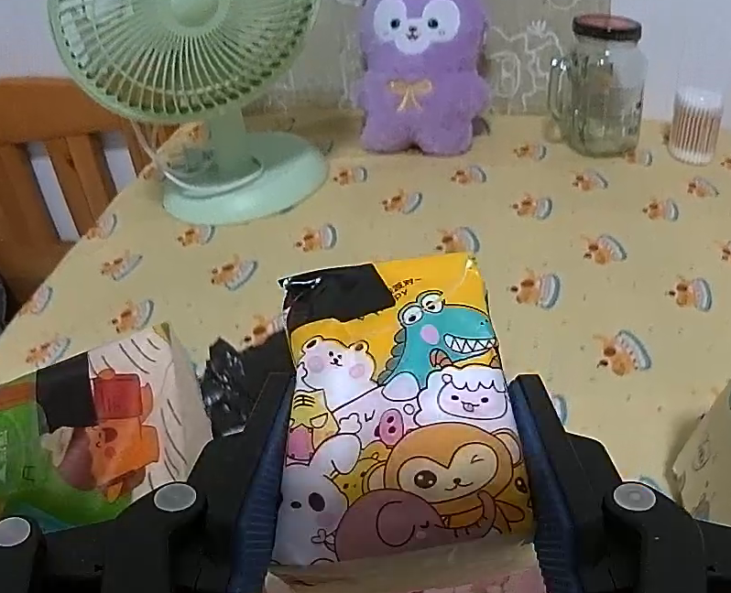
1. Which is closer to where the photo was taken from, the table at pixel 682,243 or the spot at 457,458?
The spot at 457,458
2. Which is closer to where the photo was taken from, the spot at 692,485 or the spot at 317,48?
The spot at 692,485
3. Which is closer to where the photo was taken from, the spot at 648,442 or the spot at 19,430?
The spot at 19,430
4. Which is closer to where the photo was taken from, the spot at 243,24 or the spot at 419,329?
The spot at 419,329
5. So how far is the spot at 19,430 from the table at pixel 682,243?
Approx. 45.2 centimetres
